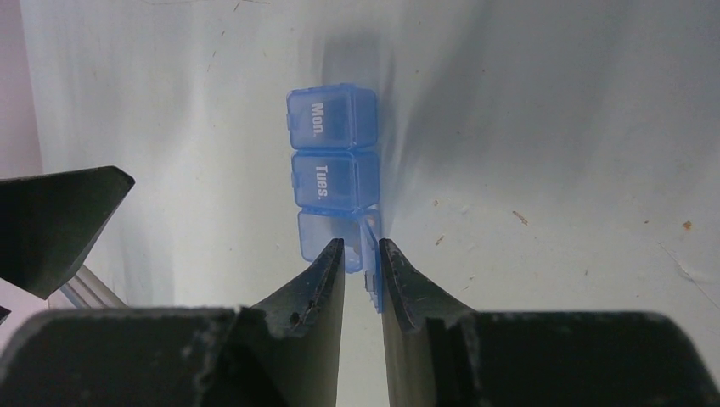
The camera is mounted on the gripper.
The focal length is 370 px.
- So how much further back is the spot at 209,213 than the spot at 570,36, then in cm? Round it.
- Roughly 14 cm
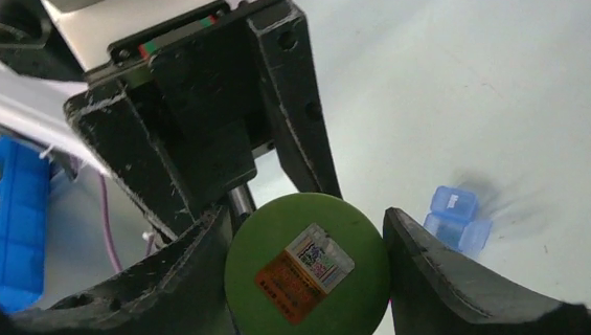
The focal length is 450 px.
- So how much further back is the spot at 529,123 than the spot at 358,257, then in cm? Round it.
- Roughly 31 cm
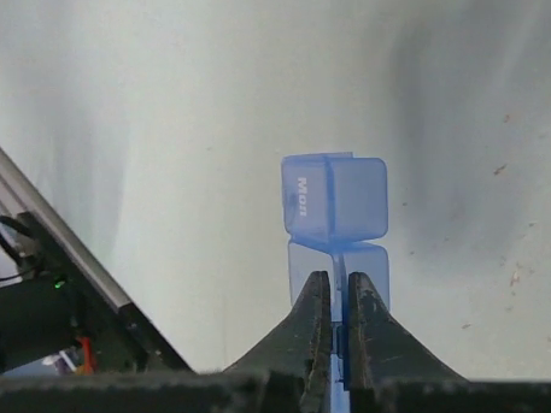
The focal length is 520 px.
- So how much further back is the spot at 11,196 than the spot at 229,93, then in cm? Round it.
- Roughly 25 cm
